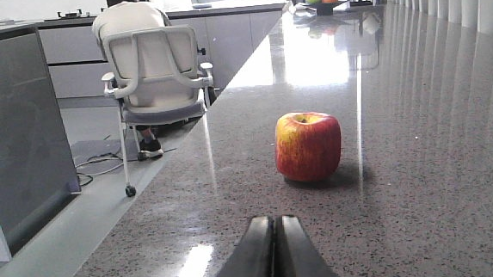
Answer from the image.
Prompt: width of the apple @ (309, 146) (meters)?
Response: 0.06

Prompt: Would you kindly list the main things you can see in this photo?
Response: An apple, a countertop, a wheeled chair, cabinets and gripper fingers.

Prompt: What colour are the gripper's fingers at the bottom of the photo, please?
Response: Black or dark grey.

Prompt: Estimate the distance that separates the apple @ (309, 146) and the white wheeled chair @ (155, 67). (Unit: meters)
Response: 1.87

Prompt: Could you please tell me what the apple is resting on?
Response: The apple is resting on a shiny speckled countertop.

